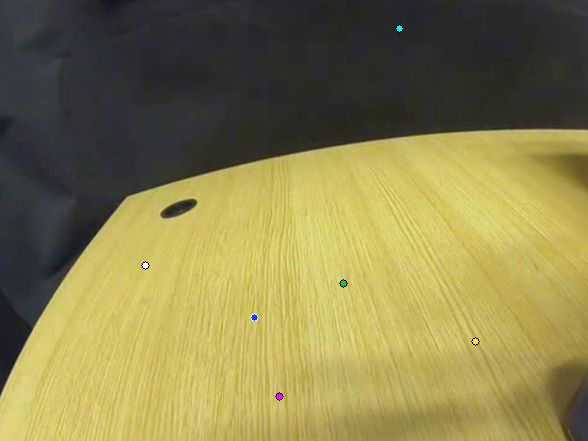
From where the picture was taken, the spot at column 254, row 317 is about 264 mm away.
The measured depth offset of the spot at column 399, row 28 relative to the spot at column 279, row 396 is 304 mm.
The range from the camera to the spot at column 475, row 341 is 199 mm.
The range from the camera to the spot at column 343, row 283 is 279 mm.
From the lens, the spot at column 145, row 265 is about 380 mm away.
